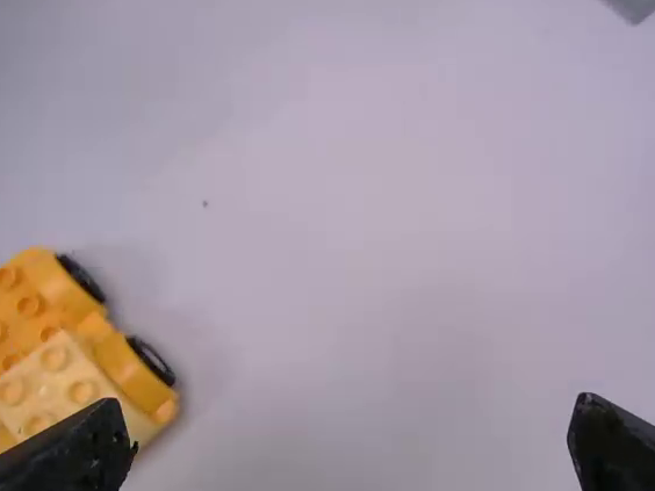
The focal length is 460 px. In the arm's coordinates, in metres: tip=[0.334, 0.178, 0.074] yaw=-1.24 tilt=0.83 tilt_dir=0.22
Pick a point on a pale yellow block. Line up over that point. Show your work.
Pale yellow block: at (55, 382)
Spot straight below the gripper: (318, 427)
Gap right in the picture ≈ -0.093 m
Gap up in the picture ≈ 0.014 m
Picture right, in the arm's axes = (cos(yaw), sin(yaw)) = (cos(-1.24), sin(-1.24)) = (0.325, -0.946)
Picture up, in the arm's axes = (-sin(yaw), cos(yaw)) = (0.946, 0.325)
Move = gap right × picture right + gap up × picture up = -0.093 × (0.325, -0.946) + 0.014 × (0.946, 0.325) = (-0.017, 0.093) m
Goal = tip + move = (0.334, 0.178) + (-0.017, 0.093) = (0.317, 0.271) m
Distance to move = √((-0.017)² + 0.093²) = 0.095 m
Lined up before moving (within 0.02 m)? 0.095 ≥ 0.02, so no
